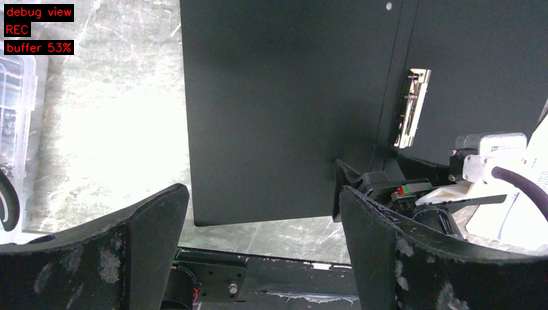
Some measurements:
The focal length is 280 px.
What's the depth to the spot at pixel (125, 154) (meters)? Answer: Approx. 0.306 m.
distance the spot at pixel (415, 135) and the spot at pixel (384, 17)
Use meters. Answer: Approx. 0.159 m.
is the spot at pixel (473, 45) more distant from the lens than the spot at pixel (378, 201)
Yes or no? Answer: Yes.
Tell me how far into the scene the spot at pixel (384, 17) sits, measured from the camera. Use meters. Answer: Approx. 0.307 m.
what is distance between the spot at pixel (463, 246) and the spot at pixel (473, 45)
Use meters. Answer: Approx. 0.371 m.
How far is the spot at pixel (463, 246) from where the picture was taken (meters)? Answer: Approx. 0.072 m.
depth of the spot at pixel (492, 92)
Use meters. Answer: Approx. 0.375 m.
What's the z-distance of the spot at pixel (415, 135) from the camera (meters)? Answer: Approx. 0.373 m.
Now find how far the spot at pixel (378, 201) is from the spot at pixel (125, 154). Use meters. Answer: Approx. 0.268 m.
